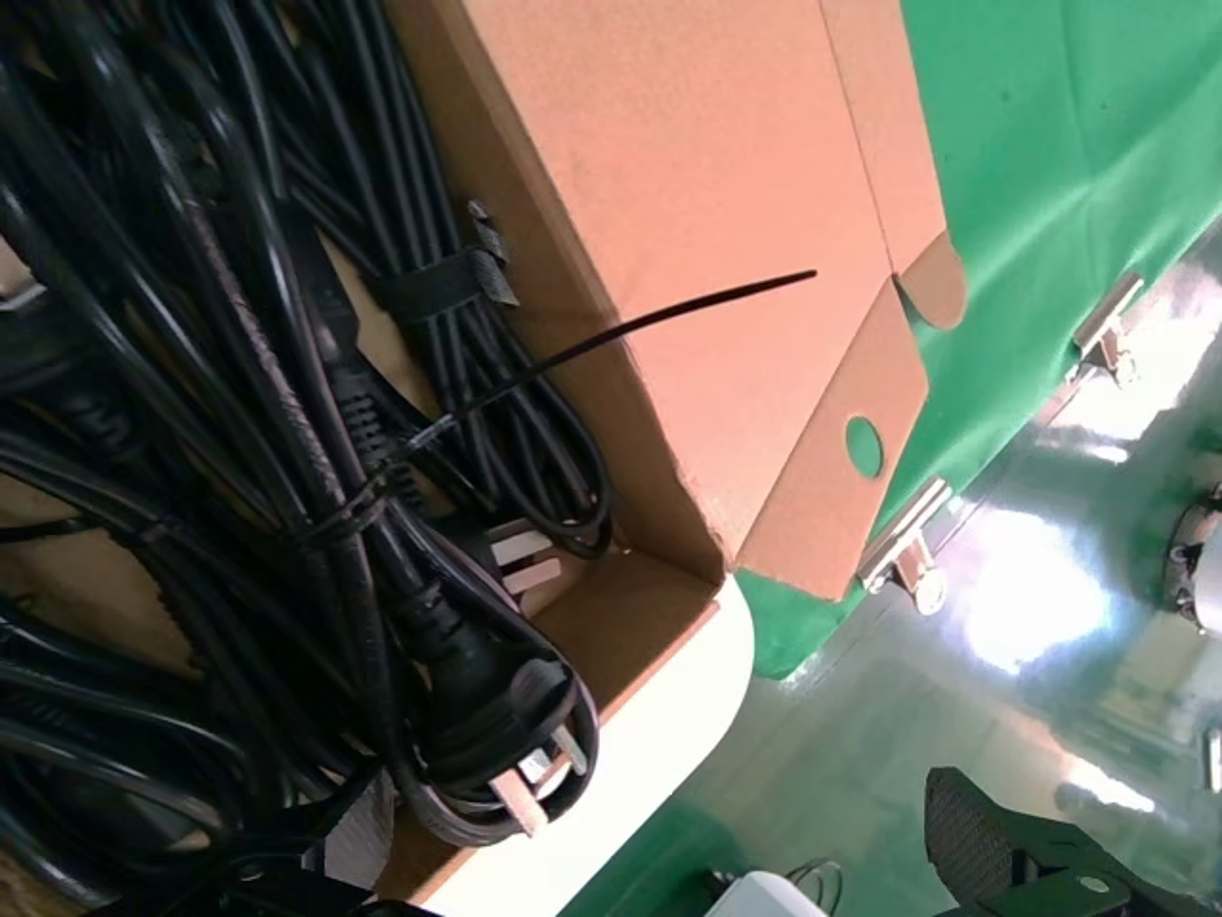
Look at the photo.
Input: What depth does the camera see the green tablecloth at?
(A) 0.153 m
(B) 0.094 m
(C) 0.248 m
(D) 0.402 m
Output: (D)
